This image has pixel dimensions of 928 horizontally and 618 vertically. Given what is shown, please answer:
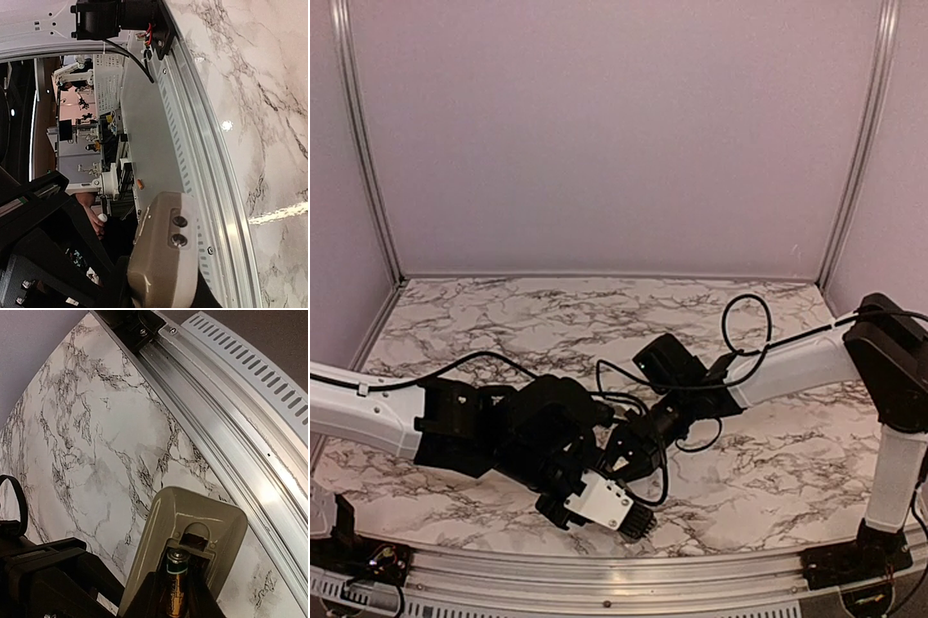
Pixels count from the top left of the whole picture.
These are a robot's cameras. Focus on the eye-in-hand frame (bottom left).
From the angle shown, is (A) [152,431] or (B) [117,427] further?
(B) [117,427]

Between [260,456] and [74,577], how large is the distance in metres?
0.189

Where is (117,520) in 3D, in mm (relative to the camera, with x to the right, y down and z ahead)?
(-45, 70, 260)

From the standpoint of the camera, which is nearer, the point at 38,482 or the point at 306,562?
the point at 306,562

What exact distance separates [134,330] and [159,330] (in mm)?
44

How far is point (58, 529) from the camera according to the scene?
0.319 metres

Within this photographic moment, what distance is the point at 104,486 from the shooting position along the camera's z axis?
28.1cm

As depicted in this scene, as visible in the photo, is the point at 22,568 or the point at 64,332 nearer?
the point at 22,568

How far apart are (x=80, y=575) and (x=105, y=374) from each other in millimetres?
291

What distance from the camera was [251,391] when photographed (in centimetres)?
20.2

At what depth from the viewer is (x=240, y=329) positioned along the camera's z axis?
0.717 ft

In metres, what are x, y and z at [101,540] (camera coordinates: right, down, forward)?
(-0.070, 0.100, 0.269)

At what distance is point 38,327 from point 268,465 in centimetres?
57.2

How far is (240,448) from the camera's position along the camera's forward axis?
0.656 feet

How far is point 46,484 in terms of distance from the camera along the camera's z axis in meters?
0.356

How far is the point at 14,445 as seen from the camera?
0.464 metres

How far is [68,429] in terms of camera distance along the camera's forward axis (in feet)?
1.133
